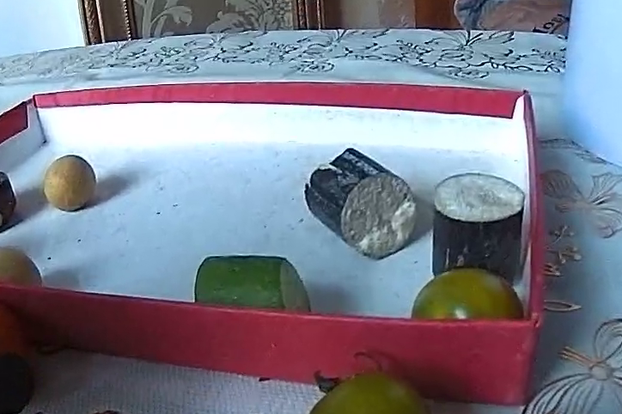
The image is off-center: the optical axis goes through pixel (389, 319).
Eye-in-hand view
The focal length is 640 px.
Please state where the dark sugarcane segment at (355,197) is relative to the camera as three numbers (x, y, z) in cm, using axes x forward, y left, z up.
(23.8, 0.9, 2.8)
